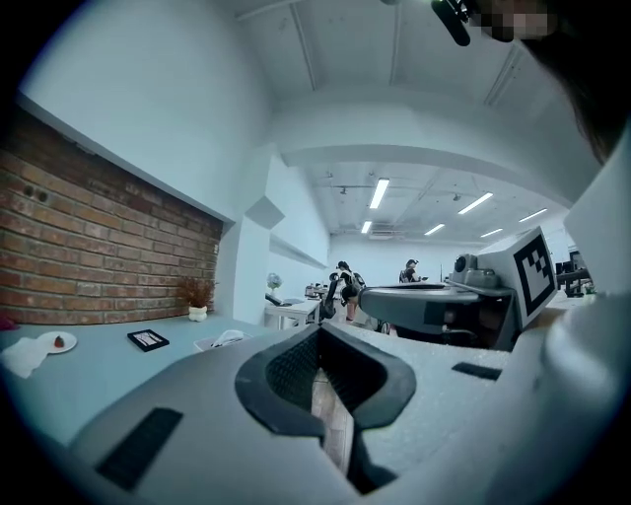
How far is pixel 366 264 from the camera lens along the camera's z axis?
5068mm

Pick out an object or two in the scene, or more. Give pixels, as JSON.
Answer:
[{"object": "box", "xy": [222, 339]}]

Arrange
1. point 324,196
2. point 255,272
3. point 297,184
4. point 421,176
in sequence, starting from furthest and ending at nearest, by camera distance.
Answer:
point 324,196 → point 421,176 → point 297,184 → point 255,272

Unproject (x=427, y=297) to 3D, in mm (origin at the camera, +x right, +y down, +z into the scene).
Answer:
(86, 35, 98)

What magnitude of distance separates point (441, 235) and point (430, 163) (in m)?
4.978

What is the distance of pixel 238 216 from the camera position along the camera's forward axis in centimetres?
102.7

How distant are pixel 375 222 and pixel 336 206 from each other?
1.678 meters

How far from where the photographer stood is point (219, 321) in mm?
761

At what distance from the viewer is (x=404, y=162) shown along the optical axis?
1169mm

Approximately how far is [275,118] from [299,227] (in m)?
1.544

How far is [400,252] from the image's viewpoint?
490.8 centimetres

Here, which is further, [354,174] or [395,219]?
[395,219]

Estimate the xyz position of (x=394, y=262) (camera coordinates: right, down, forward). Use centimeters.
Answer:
(274.5, 39.0, 489.5)

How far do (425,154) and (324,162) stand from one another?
939mm

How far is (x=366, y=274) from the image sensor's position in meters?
5.029

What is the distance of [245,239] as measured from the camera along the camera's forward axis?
41.75 inches

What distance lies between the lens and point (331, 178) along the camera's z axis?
2.859m

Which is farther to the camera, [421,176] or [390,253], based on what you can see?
[390,253]
